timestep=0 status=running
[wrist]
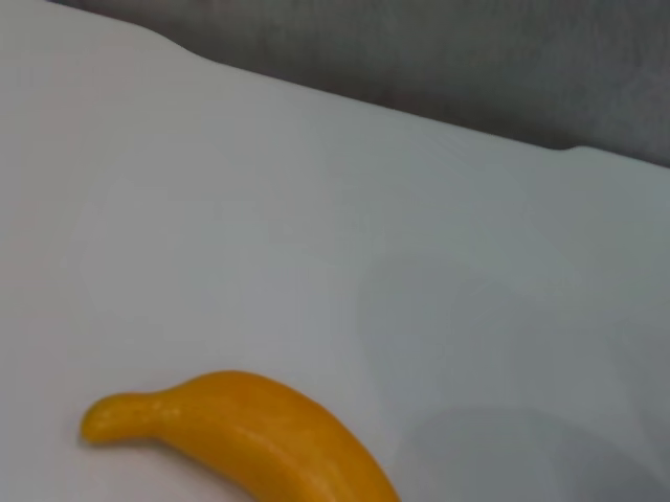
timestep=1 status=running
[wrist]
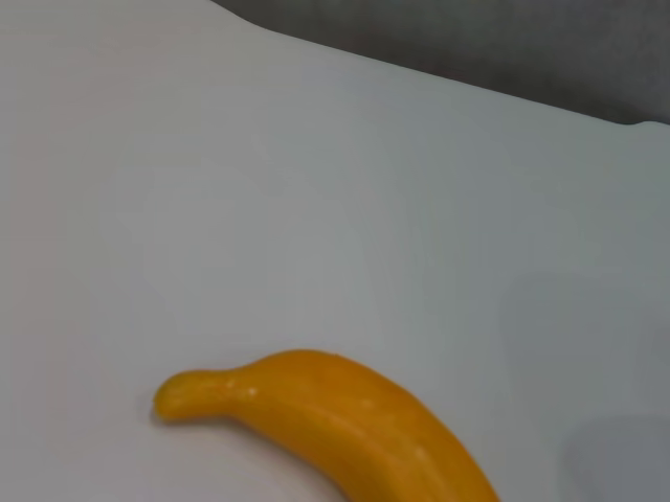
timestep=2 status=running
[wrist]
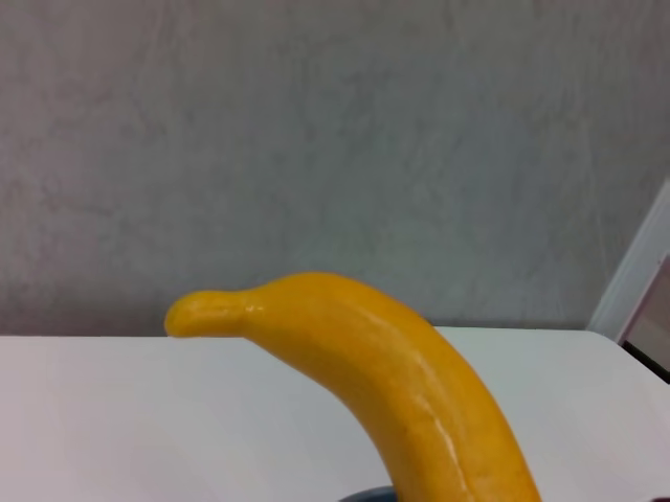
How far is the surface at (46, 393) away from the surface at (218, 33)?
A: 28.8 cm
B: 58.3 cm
A
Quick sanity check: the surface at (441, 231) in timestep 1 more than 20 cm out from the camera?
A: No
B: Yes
B
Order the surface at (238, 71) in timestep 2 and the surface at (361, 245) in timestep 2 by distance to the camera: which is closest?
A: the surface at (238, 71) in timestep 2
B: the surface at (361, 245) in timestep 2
A
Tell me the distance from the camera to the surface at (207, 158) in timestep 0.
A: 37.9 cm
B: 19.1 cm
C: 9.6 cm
A
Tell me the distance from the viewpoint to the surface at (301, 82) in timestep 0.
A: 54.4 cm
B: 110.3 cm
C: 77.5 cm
A
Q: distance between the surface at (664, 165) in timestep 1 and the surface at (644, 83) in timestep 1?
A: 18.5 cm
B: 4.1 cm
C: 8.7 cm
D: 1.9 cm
C
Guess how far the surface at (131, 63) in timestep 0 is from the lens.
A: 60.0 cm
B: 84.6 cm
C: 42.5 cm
C
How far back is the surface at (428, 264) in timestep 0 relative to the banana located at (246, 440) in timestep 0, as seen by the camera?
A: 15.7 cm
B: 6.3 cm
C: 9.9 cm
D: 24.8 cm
A
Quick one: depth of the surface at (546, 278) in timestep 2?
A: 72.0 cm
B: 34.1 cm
A
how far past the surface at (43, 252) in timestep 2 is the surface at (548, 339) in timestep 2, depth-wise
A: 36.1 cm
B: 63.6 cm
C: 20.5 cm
C
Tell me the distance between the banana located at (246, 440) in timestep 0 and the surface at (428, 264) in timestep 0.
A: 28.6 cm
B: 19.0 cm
B
